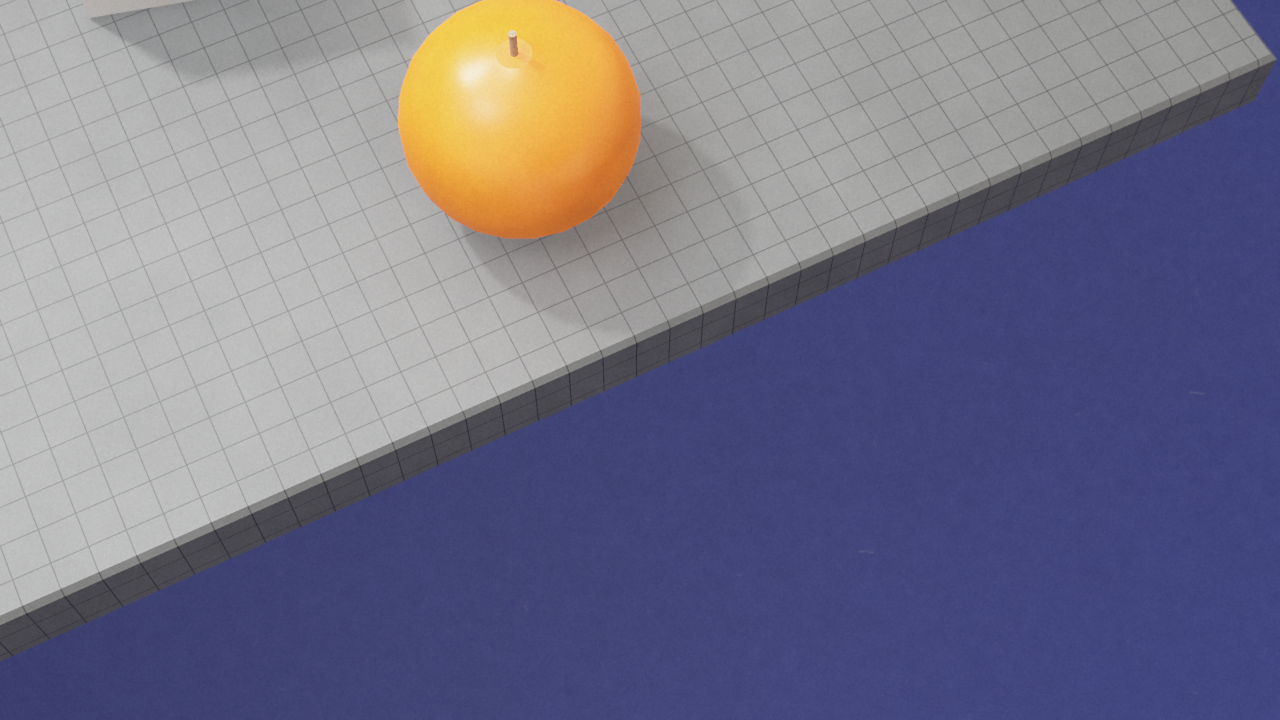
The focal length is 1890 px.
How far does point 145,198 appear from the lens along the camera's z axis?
634 mm

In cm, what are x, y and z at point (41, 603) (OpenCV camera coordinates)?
(-18.2, 7.4, 57.4)

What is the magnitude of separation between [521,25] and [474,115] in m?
0.03

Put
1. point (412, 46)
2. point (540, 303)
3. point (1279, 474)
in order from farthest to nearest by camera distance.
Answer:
point (1279, 474), point (412, 46), point (540, 303)

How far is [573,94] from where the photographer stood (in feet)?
1.88

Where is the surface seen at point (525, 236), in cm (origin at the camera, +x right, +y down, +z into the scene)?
(-3.6, -3.9, 60.1)

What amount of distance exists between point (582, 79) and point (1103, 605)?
914 millimetres

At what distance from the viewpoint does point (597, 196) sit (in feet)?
1.95

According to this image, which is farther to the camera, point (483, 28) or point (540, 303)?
point (540, 303)

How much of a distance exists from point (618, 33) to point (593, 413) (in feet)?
2.60

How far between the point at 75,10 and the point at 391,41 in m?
0.11

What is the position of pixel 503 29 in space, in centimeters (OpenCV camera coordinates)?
(-4.2, -10.1, 57.9)

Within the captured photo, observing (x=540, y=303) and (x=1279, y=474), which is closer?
(x=540, y=303)

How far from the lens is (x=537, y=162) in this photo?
573 millimetres

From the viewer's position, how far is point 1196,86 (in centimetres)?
65.5

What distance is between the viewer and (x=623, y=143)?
589 mm

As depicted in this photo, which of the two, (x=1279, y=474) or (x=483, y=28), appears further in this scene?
(x=1279, y=474)

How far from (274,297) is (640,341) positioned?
12.1 centimetres

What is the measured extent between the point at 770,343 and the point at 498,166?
907mm

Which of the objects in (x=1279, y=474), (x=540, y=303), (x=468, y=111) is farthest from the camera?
(x=1279, y=474)

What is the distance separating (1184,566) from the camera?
1.39m

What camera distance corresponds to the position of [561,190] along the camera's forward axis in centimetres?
58.0

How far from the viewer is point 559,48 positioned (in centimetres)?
57.7
